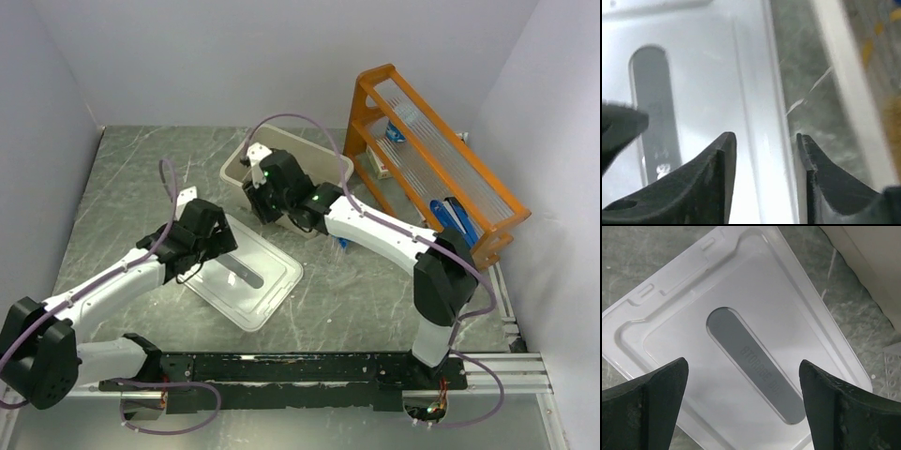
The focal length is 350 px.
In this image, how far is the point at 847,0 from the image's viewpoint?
0.301 meters

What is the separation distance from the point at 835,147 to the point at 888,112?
2.37 inches

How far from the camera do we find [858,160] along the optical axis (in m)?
0.301

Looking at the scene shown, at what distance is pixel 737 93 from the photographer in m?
0.313

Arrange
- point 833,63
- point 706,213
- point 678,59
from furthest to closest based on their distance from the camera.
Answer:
point 678,59 > point 833,63 > point 706,213

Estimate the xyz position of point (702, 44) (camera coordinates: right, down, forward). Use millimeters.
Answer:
(-44, -61, 317)

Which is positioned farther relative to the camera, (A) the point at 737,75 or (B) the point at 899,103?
(A) the point at 737,75

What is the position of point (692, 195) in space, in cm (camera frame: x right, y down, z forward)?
(-1.4, 2.0, 8.5)

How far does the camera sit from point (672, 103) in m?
0.320

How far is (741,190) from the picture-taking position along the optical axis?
1.025ft

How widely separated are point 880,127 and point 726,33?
19.3 centimetres

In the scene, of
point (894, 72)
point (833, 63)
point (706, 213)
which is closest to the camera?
point (706, 213)

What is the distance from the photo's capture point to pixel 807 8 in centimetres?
30.6

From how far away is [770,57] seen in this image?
0.309 meters

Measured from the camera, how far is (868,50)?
30.0 centimetres

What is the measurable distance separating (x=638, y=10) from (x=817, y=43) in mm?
165

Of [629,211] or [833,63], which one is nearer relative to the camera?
[629,211]

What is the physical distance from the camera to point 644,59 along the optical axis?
32.2 cm

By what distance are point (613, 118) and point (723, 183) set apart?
0.289ft

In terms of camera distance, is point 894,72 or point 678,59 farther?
point 678,59

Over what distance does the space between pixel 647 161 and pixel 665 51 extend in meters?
0.099

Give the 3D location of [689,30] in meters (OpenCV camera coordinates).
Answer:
(-0.056, -0.074, 0.318)

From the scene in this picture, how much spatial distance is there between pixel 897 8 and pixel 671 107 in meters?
0.211
